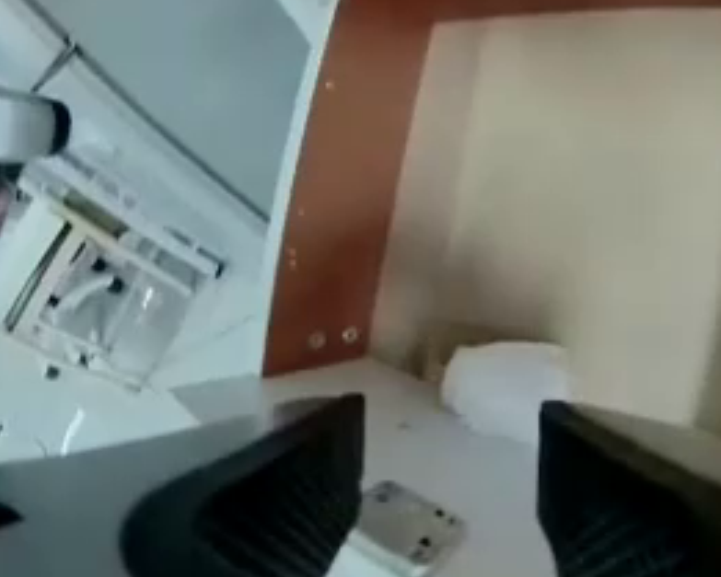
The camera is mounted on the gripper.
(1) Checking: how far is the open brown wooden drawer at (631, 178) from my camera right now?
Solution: 199 millimetres
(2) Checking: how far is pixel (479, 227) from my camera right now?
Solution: 267 millimetres
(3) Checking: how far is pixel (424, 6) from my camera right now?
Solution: 260 millimetres
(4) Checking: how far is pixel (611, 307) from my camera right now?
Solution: 214 millimetres
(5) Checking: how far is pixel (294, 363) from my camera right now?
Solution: 279 millimetres
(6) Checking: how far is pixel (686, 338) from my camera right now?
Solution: 187 millimetres
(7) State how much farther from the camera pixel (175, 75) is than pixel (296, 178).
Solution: 308 millimetres
